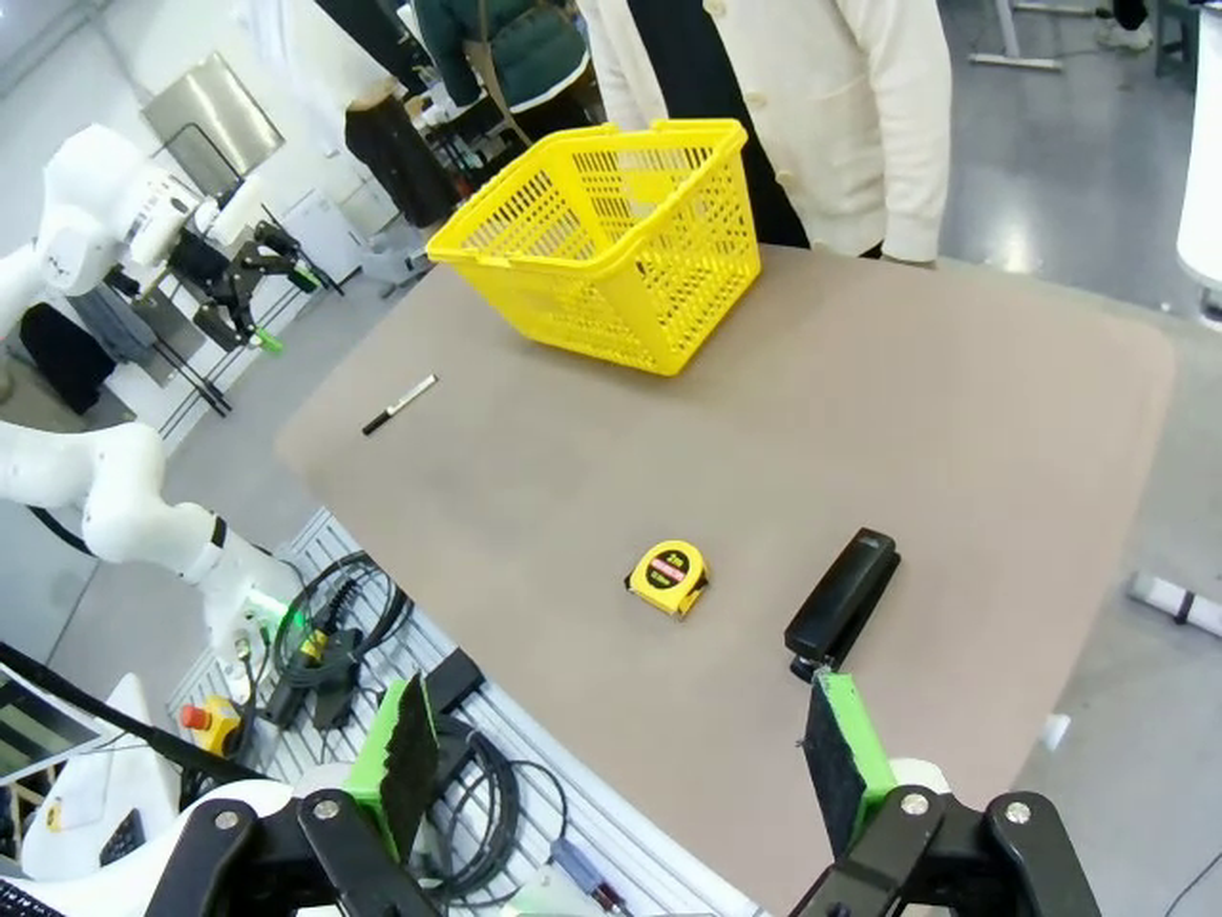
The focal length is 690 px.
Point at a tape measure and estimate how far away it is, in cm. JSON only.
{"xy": [669, 577], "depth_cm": 56.6}
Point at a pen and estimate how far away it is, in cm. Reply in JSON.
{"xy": [371, 428], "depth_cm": 98.1}
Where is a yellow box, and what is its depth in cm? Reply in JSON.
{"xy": [669, 228], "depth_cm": 62.7}
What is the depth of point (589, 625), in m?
0.601
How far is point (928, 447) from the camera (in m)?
0.547
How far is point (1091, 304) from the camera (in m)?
1.585
